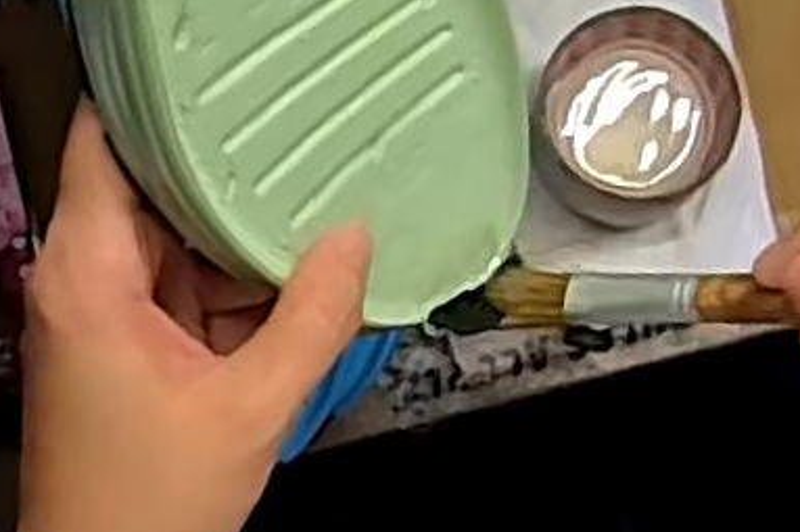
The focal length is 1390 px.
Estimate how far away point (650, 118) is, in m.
0.57
